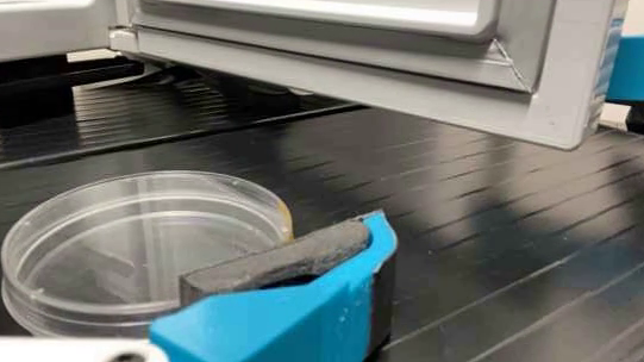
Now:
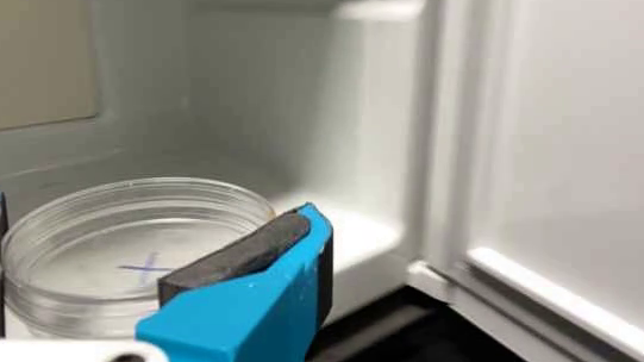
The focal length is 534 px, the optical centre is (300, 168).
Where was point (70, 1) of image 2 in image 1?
out of view
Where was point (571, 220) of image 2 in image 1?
out of view
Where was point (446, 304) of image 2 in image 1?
[139, 54]
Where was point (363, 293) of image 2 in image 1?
[61, 35]
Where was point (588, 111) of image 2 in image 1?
out of view
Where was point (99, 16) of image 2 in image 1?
out of view
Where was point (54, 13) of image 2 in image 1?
out of view
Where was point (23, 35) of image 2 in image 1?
out of view
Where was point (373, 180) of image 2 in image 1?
out of view
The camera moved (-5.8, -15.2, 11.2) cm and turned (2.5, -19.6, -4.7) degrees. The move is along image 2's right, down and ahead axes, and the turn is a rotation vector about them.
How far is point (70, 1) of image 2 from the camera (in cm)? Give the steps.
In image 1: out of view, so can't triangulate
Estimated depth ≈ 40.1 cm
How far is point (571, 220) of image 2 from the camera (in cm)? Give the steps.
In image 1: out of view, so can't triangulate
Estimated depth ≈ 22.3 cm
